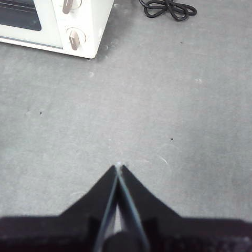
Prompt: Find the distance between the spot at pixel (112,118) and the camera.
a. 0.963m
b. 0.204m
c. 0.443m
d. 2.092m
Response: c. 0.443m

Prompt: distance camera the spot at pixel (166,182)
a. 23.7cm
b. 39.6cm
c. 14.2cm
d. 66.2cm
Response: b. 39.6cm

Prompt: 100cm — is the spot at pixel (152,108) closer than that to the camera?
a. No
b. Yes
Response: b. Yes

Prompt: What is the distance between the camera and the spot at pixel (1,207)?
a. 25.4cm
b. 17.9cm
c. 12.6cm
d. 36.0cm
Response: d. 36.0cm

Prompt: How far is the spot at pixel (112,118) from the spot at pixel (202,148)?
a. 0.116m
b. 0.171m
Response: b. 0.171m

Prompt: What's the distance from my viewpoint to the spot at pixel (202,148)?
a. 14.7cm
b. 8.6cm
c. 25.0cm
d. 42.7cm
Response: d. 42.7cm

